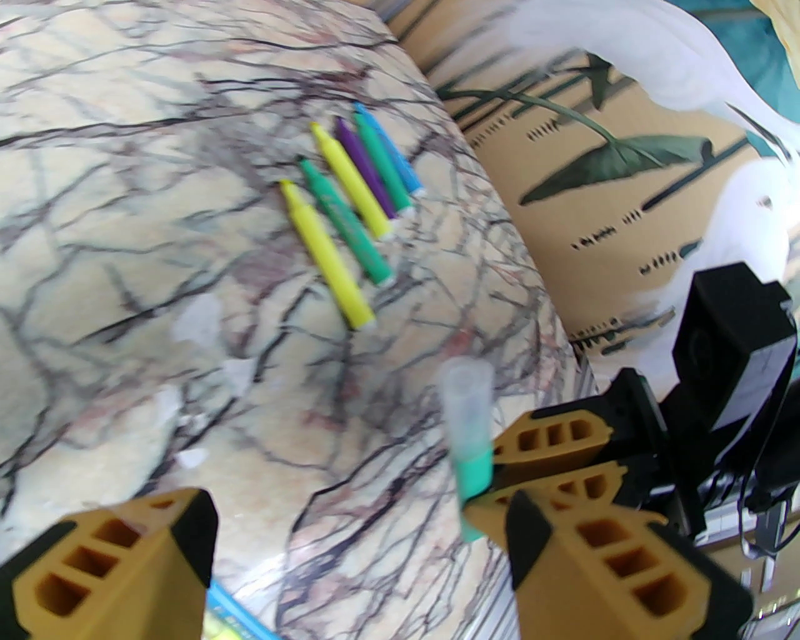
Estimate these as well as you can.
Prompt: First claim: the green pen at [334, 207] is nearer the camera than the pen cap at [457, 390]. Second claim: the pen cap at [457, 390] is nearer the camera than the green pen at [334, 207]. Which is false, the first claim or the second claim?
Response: the first claim

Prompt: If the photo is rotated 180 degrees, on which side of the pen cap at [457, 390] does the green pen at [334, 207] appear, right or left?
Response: right

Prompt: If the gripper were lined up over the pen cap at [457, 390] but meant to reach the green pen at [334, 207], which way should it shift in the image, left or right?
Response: left

